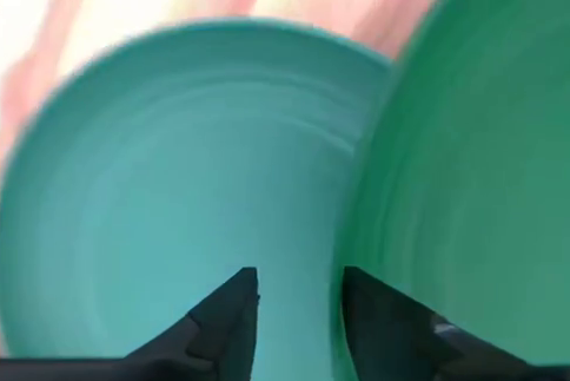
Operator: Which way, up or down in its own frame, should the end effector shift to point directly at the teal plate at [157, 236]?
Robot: Move the gripper down.
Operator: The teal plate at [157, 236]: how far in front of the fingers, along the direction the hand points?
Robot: Approximately 0.087 m.
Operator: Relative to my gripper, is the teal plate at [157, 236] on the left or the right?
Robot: Going by the photo, left.
